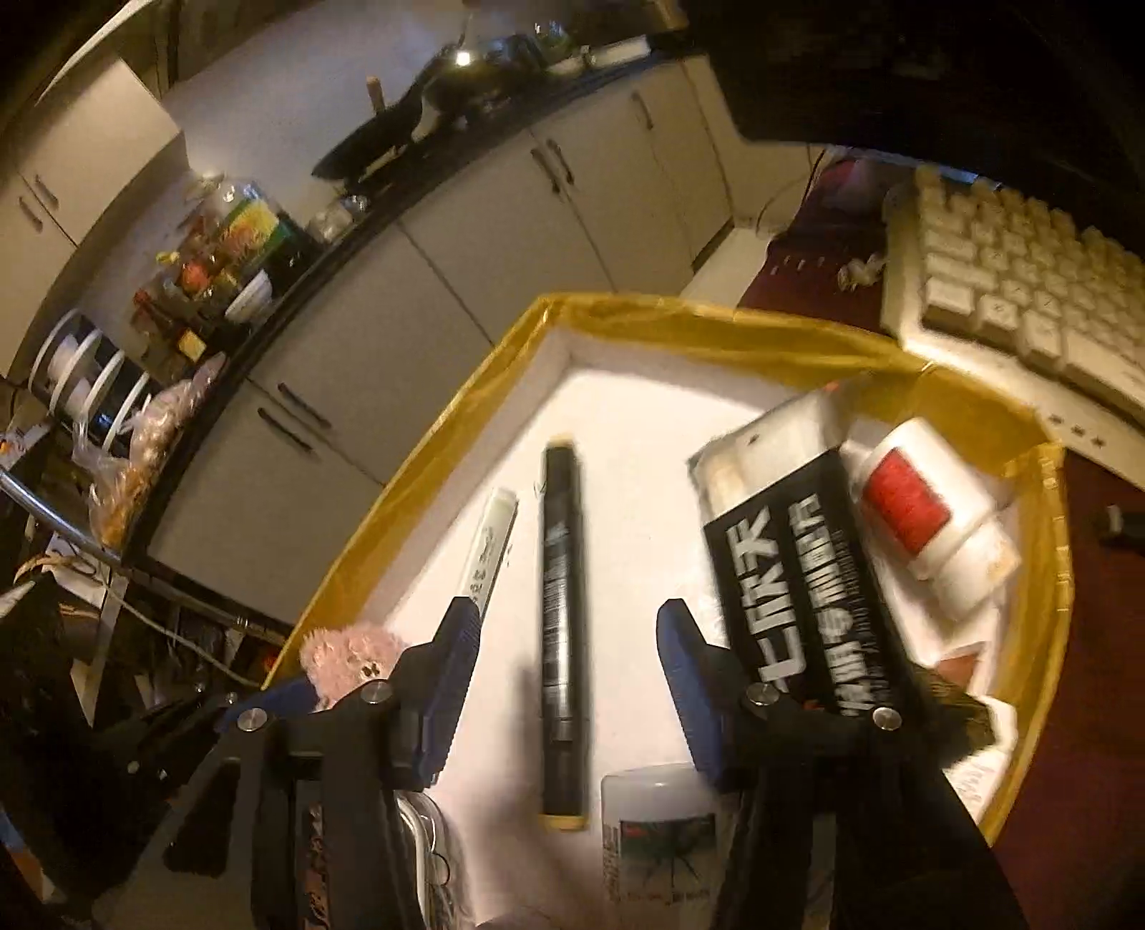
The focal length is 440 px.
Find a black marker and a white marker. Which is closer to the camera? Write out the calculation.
Black marker: at (562, 630), depth: about 14.0 cm
White marker: at (491, 548), depth: about 18.2 cm
Compare the depths: 14.0 < 18.2
Closer to the camera: black marker
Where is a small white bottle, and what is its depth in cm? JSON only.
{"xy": [663, 845], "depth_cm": 7.7}
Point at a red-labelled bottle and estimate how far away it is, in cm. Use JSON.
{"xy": [924, 508], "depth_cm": 8.8}
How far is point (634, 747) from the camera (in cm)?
12.0
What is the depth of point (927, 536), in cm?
8.7
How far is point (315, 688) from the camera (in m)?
0.149
